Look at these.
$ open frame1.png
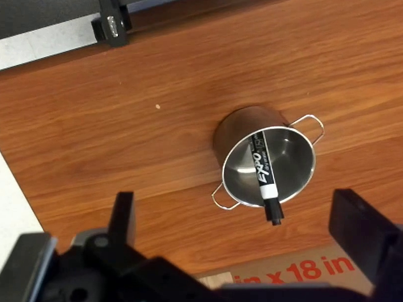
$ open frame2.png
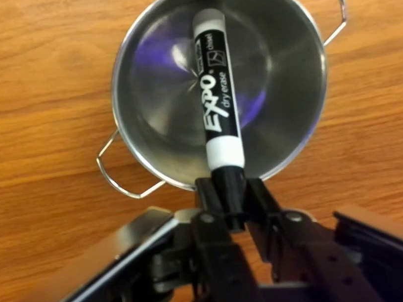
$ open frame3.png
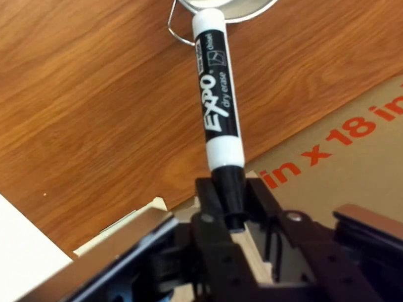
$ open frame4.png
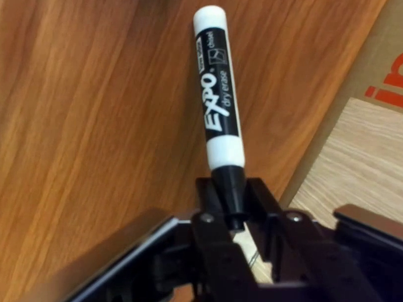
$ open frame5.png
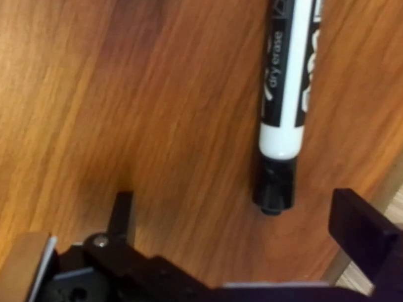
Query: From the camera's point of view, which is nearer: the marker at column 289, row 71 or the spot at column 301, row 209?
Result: marker at column 289, row 71
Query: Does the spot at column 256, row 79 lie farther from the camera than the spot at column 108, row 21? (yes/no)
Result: Yes
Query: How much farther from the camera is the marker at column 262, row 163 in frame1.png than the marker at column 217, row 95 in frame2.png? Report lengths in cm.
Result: 20.7
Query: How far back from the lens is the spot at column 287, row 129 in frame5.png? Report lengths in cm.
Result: 14.8
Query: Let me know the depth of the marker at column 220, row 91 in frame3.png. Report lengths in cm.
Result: 18.0
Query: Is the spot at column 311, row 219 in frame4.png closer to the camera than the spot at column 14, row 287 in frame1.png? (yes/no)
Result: No
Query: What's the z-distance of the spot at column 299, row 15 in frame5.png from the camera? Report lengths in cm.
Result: 13.4
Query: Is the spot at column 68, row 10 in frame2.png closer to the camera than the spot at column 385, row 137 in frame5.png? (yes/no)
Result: No
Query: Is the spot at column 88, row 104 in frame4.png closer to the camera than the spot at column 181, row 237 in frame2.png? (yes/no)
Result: No
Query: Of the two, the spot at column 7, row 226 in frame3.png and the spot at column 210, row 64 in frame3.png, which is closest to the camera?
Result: spot at column 210, row 64 in frame3.png
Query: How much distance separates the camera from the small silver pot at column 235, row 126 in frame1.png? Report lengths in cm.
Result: 39.1
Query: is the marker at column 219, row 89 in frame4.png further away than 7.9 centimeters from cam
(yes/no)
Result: Yes
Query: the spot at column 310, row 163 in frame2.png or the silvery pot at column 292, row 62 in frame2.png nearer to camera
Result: silvery pot at column 292, row 62 in frame2.png
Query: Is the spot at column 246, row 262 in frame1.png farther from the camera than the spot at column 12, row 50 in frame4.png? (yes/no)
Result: Yes
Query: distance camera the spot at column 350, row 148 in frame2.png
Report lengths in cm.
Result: 25.6
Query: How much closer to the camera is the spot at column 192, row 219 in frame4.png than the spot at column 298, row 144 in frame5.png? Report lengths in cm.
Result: 2.4
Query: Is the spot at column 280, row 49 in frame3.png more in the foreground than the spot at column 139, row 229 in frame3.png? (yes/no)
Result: No
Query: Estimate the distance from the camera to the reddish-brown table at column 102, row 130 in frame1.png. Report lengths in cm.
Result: 40.7
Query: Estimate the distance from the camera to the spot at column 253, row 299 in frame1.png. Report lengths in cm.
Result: 9.0
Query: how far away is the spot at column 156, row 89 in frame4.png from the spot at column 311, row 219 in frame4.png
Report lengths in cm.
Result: 12.4
